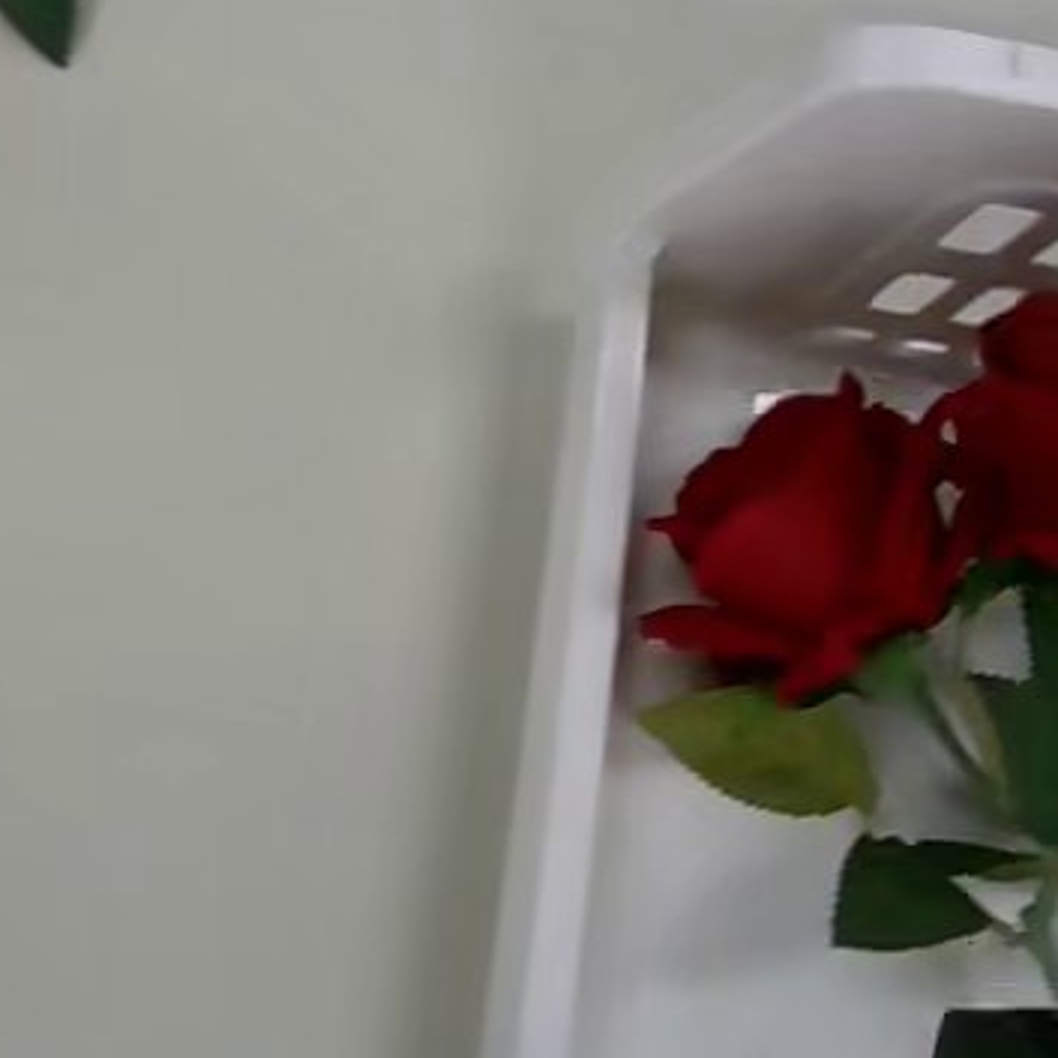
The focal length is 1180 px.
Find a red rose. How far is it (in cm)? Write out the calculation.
Position in the image: (810, 537)
Endpoints: (650, 638), (940, 462)
Apparent size = √((940 − 650)² + (638 − 462)²) = 339 px
Physical size ≈ 8.2 cm
Depth = focal length × physical size / apparent size = 1180 × 8.2 / 339 = 28.5 cm
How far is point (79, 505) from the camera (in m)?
0.336
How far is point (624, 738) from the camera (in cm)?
32.9
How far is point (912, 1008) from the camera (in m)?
0.319
